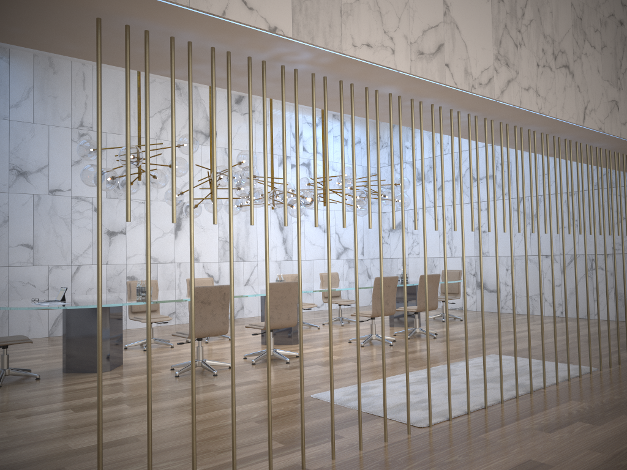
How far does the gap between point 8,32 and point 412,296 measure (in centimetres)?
810

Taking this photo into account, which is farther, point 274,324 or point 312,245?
point 312,245

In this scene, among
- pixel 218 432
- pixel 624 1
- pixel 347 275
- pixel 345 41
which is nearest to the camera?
pixel 345 41

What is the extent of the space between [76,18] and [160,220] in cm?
841

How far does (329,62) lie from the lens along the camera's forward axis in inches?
135

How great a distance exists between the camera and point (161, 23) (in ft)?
9.23

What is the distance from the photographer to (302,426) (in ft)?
10.8

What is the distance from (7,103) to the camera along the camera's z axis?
9270 mm

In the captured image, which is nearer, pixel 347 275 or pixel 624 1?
pixel 624 1

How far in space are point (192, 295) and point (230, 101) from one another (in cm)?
110

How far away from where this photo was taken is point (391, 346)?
7783 millimetres

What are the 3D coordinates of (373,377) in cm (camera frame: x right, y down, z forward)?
(64, 151, 576)

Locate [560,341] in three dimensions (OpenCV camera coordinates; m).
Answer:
(3.57, 1.55, 7.85)

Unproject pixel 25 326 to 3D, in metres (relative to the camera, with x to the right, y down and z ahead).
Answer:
(-4.92, 1.56, 9.28)

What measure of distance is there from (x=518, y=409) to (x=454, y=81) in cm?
268

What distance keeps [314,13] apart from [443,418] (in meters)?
3.06

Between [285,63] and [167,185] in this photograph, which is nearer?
[285,63]

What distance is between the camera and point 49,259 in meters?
9.57

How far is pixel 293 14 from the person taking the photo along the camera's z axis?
304 cm

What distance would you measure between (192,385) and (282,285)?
3.85 m

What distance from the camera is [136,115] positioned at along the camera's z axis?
35.1 ft

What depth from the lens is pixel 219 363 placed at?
20.9ft

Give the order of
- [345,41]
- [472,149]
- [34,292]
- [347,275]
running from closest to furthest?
[345,41] < [34,292] < [472,149] < [347,275]
